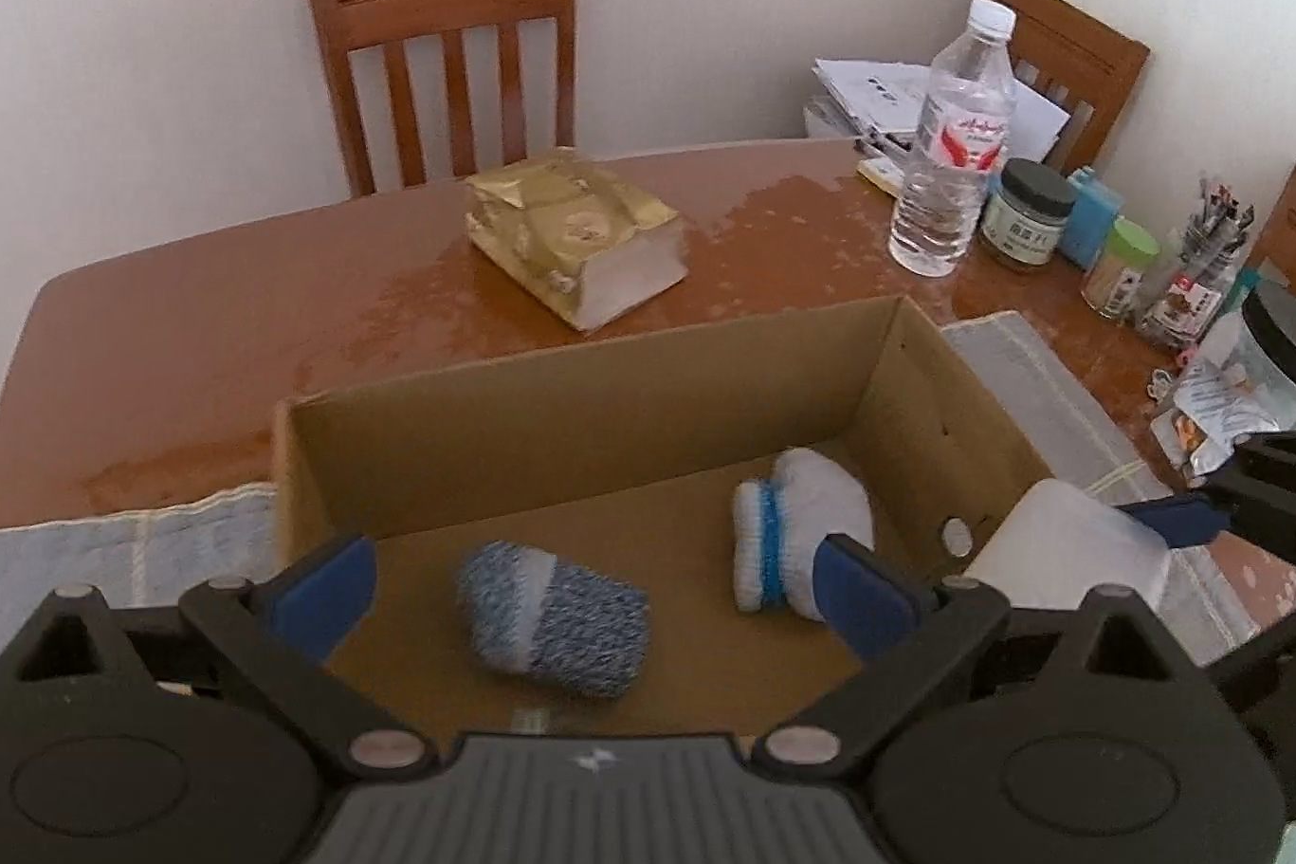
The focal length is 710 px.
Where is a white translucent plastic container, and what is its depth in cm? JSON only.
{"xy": [1068, 542], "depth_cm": 17.0}
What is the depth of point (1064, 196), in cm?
47.2
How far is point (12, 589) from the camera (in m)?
0.274
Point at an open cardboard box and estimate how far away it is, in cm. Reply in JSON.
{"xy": [566, 400], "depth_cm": 29.0}
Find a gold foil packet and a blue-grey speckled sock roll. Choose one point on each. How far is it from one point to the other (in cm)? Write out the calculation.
Gold foil packet: pixel (575, 239), depth ≈ 41.5 cm
Blue-grey speckled sock roll: pixel (552, 614), depth ≈ 26.5 cm
Offset across the image ≈ 17.3 cm
Depth offset = 41.5 - 26.5 = 15.0 cm
Straight-line distance = √(offset across the image² + depth offset²) = √(17.3² + 15.0²) = 22.9 cm
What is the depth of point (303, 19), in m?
0.831
